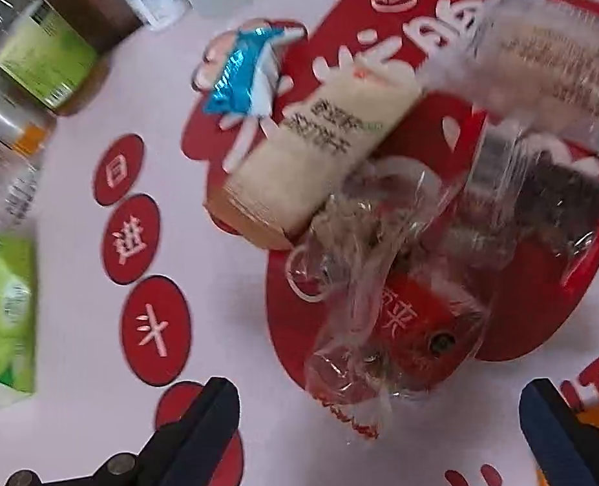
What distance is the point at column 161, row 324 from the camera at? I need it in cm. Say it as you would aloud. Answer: twenty-one centimetres
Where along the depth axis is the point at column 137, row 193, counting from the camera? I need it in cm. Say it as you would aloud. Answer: twenty-five centimetres
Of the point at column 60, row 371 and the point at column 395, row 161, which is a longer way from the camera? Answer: the point at column 60, row 371
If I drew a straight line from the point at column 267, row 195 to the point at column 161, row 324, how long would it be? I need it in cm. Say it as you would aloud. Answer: nine centimetres
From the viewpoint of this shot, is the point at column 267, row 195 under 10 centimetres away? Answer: nope
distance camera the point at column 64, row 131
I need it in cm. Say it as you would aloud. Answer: thirty-four centimetres
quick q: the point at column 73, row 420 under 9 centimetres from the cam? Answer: nope
